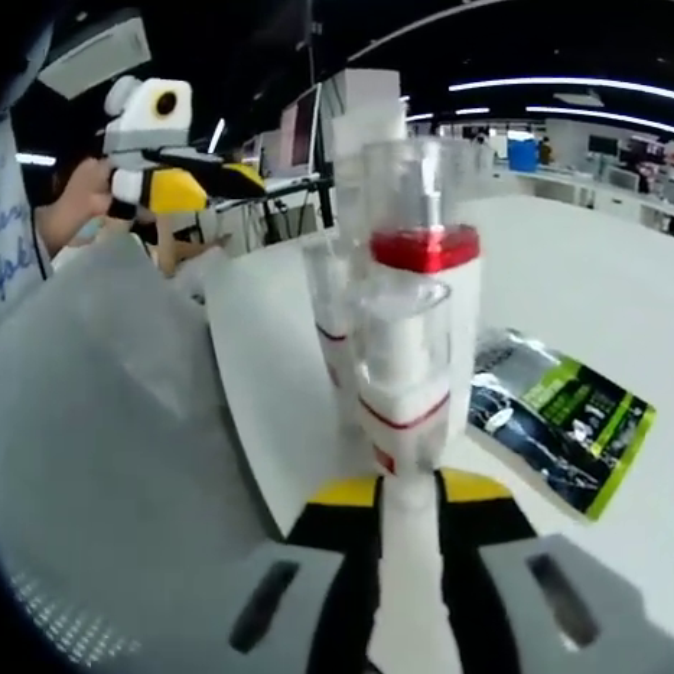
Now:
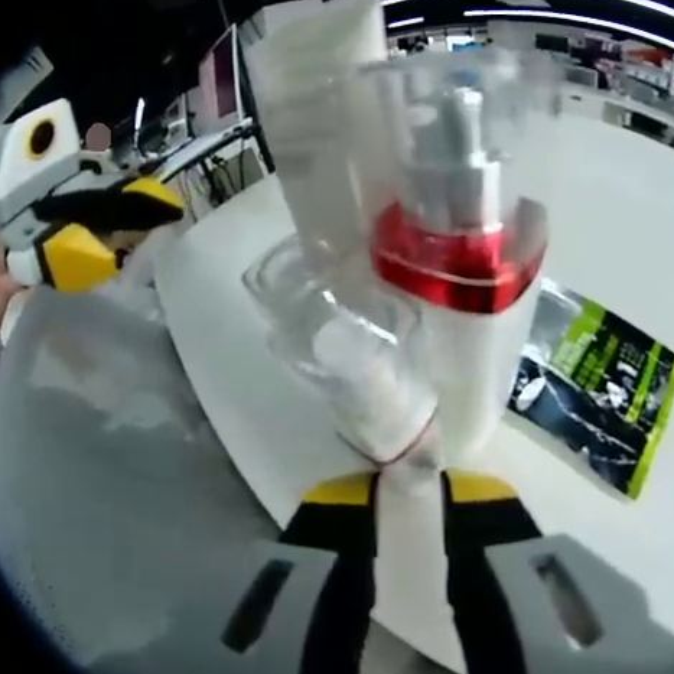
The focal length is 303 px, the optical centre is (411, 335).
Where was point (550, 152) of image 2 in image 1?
[570, 245]
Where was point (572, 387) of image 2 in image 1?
[538, 419]
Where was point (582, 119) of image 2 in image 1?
[616, 219]
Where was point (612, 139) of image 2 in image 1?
[634, 237]
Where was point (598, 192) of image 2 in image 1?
[604, 279]
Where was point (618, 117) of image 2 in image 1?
[657, 222]
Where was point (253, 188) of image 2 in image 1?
[306, 237]
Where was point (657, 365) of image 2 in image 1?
[627, 411]
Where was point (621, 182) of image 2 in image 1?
[629, 272]
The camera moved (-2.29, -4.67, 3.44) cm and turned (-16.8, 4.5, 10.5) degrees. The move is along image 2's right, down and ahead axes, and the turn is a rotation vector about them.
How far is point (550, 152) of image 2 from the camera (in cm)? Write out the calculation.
Match in image 1: (570, 245)
Lens distortion: too large to triangulate
Estimated depth: about 41.4 cm
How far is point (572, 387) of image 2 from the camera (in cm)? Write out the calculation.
Match in image 1: (538, 419)
Lens distortion: too large to triangulate
Estimated depth: about 16.2 cm
